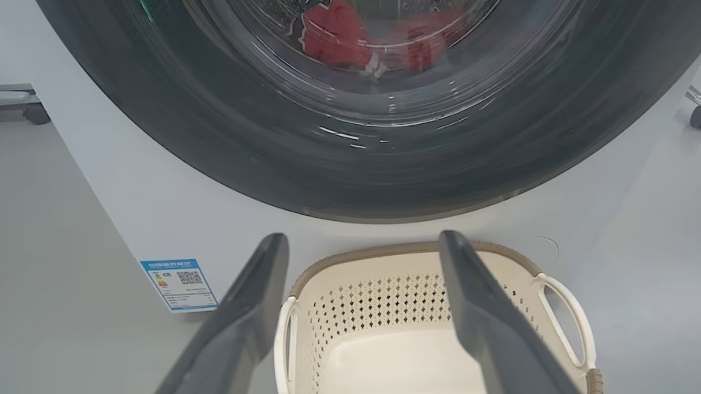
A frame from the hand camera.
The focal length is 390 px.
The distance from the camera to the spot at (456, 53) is 34.0 centimeters.
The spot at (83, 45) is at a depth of 23.3 centimeters.
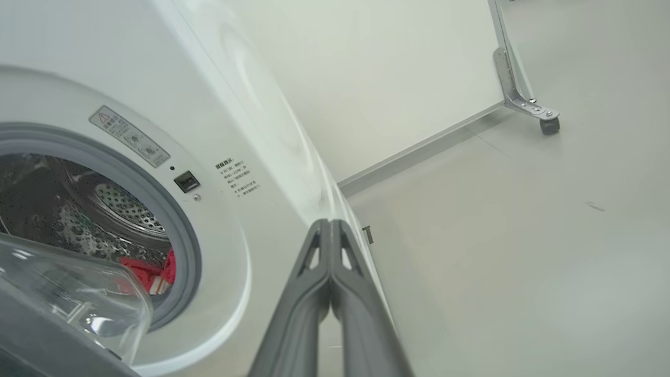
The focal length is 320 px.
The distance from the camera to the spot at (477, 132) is 100.2 centimeters.
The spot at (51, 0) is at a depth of 22.9 centimeters.
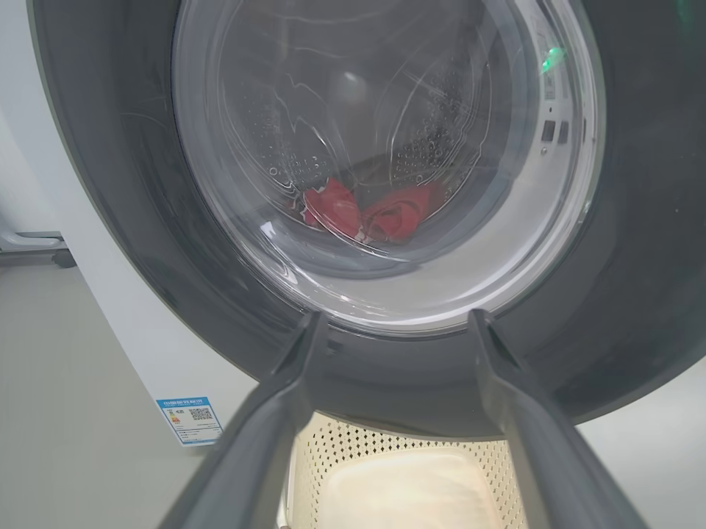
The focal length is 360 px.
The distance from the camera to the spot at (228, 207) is 33.2 centimeters.
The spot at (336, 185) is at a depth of 40.8 centimeters.
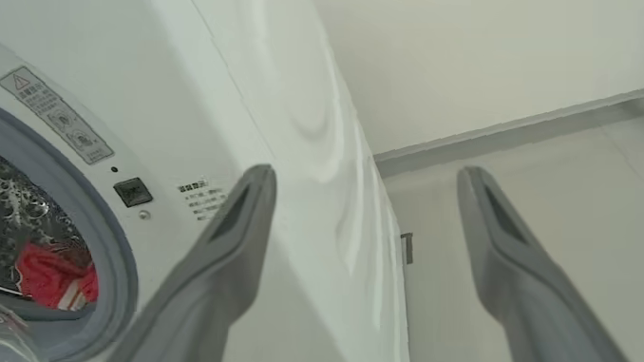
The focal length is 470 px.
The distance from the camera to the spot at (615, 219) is 71.4 centimeters.
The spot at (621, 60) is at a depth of 80.3 centimeters.
